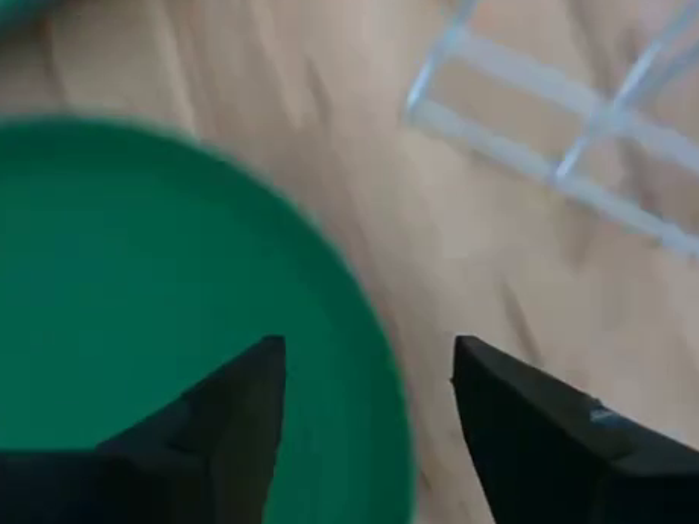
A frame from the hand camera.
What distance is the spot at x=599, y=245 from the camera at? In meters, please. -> approximately 0.217 meters
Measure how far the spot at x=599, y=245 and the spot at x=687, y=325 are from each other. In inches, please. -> approximately 2.1 inches
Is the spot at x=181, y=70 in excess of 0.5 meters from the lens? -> no
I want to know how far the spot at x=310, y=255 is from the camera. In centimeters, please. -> approximately 20.0 centimeters
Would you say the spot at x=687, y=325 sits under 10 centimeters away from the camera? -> no
